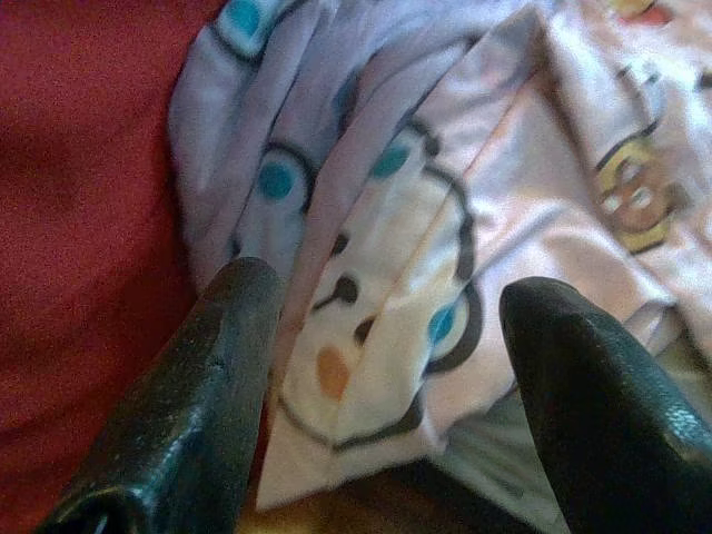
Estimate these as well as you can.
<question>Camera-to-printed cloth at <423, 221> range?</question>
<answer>Roughly 255 mm from the viewpoint.</answer>
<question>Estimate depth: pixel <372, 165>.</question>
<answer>269 mm from the camera.</answer>
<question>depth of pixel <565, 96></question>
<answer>Estimated at 273 mm.</answer>
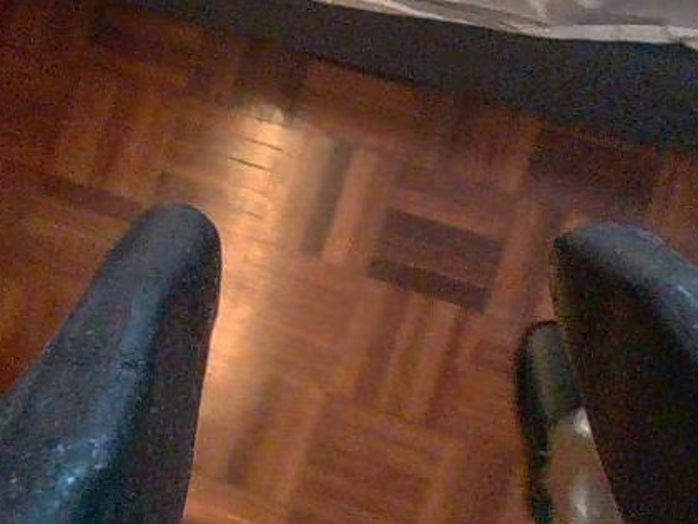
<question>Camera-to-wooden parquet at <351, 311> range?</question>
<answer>Roughly 683 mm from the viewpoint.</answer>
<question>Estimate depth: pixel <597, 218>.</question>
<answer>668 mm from the camera.</answer>
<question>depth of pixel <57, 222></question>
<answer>Estimated at 708 mm.</answer>
